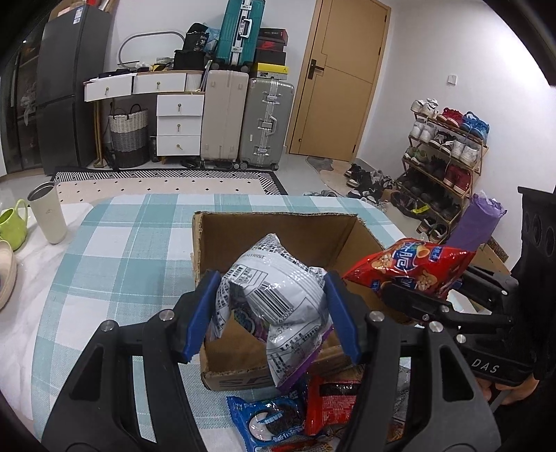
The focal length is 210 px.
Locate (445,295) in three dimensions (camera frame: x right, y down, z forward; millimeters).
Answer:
(116, 52, 100)

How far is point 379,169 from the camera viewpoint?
7.394ft

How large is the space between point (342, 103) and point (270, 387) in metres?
2.553

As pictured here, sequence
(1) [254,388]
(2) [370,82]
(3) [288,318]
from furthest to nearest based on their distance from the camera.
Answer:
1. (2) [370,82]
2. (1) [254,388]
3. (3) [288,318]

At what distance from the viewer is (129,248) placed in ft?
0.922

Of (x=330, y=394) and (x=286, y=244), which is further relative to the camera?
(x=286, y=244)

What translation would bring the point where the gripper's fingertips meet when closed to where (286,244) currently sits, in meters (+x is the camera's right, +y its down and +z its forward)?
(0.017, -0.002, 0.127)

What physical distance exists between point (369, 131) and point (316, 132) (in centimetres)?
75.6

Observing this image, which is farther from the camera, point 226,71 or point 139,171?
point 139,171

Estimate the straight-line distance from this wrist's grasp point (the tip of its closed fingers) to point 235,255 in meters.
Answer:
0.125

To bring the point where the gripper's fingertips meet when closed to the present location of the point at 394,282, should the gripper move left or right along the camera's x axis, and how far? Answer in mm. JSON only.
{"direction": "right", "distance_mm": 82}

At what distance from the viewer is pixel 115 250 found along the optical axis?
0.268 meters

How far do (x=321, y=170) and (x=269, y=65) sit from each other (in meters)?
1.110

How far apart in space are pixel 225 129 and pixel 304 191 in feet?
2.508

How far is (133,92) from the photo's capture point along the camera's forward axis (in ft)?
3.625

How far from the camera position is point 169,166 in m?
1.544

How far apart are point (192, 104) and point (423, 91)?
215.0 centimetres

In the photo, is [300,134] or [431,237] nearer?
[431,237]

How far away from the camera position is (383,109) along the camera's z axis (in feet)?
6.768

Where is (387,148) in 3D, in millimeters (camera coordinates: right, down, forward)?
(1312, -781, 2102)

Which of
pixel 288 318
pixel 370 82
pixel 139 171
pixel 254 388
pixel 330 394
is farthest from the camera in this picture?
pixel 370 82

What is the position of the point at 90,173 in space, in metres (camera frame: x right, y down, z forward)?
(-1.506, -0.360, 1.266)

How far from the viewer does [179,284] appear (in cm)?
25.6

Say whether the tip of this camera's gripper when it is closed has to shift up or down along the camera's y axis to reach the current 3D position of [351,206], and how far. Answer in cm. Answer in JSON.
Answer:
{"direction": "up", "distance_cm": 6.4}

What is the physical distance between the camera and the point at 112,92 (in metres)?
1.008

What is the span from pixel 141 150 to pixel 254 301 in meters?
1.811

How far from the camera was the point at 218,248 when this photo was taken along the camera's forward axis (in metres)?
0.236
